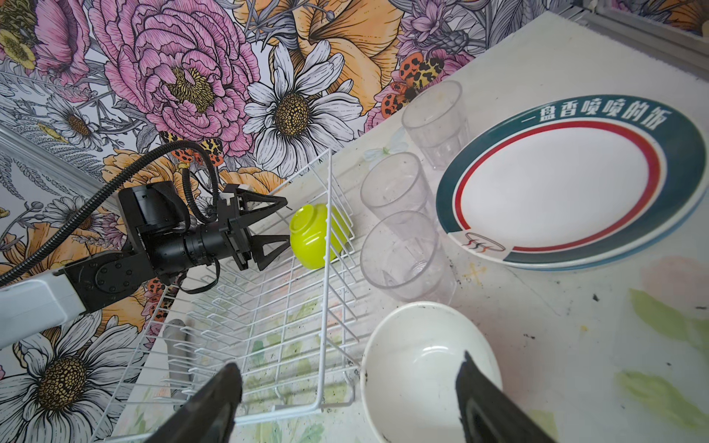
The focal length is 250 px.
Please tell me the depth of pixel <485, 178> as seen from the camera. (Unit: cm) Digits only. 30.2
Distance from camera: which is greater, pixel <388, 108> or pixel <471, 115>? pixel <388, 108>
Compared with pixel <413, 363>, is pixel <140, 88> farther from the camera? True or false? True.
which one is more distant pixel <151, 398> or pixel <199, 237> pixel <151, 398>
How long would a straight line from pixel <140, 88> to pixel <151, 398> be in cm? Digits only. 66.0
